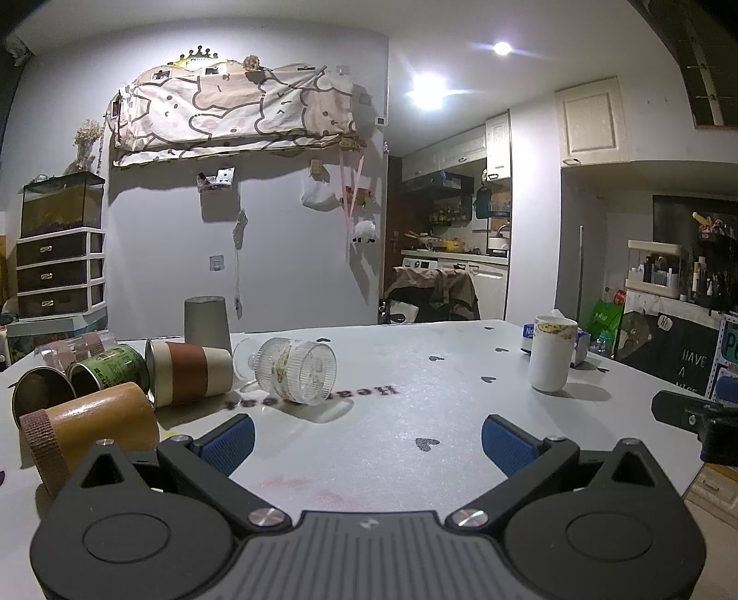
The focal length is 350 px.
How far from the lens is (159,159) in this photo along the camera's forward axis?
3.176 ft

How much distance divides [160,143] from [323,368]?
1.165m

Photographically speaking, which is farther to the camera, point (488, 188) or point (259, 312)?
point (488, 188)

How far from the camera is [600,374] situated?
0.511 meters

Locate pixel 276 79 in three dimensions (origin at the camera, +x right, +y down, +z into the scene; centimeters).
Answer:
(-36.4, -101.8, 104.8)

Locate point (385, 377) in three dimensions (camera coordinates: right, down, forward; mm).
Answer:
(26, 59, 500)

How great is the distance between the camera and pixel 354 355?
0.587 m

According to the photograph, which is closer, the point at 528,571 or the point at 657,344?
the point at 528,571

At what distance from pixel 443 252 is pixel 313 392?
282.0cm

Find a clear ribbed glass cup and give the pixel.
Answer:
(295, 369)

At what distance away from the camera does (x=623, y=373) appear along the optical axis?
51.0cm

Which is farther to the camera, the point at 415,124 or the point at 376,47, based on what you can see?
the point at 415,124

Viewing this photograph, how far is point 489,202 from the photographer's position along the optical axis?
2.733 metres

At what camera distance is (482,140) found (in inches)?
87.51

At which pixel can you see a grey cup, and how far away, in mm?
[207, 323], 439 mm

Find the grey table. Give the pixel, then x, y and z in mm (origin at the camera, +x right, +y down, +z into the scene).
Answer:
[415, 415], at (54, 90, 383)

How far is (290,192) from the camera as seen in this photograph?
1.216 m

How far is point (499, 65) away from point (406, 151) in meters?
1.933

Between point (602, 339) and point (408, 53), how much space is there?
1.803 metres

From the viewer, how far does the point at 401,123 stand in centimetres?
239.3
